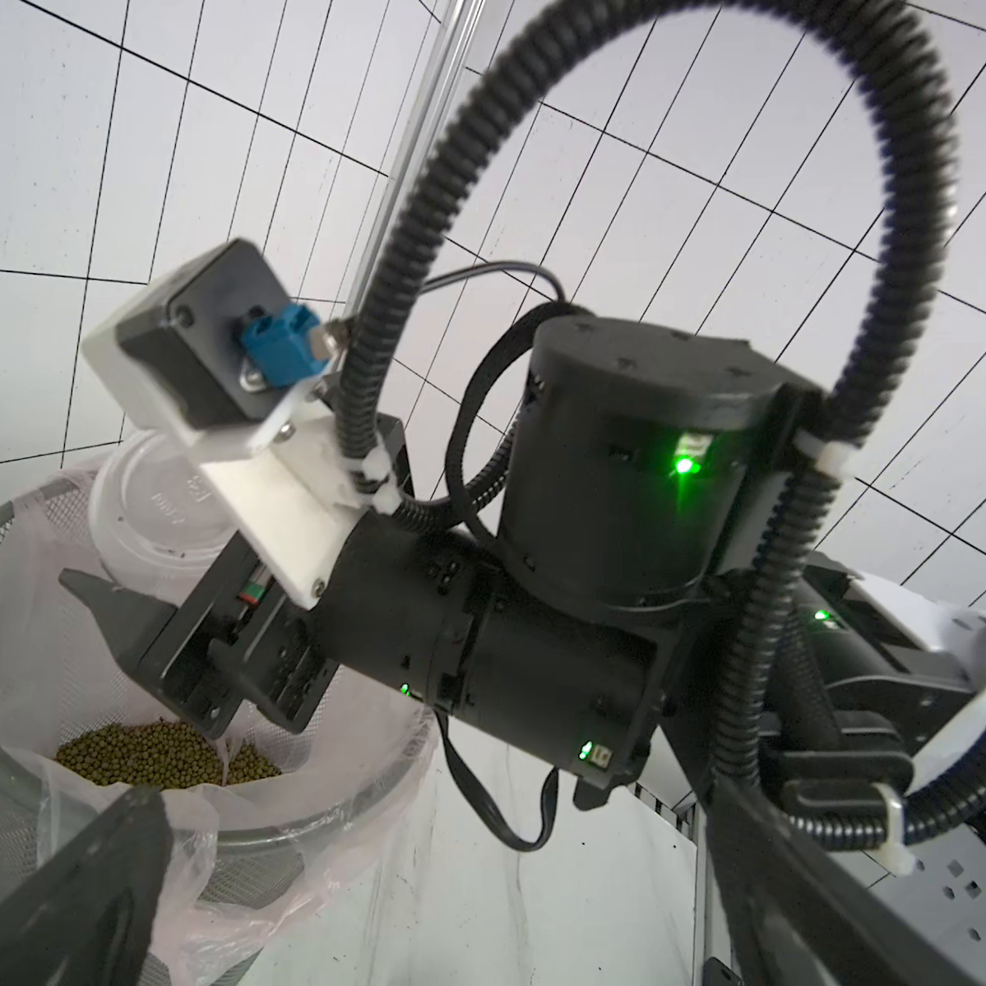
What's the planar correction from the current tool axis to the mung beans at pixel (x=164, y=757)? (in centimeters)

19.6 left, then 26.5 down

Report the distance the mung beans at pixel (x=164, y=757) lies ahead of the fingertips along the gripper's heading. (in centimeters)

22.6

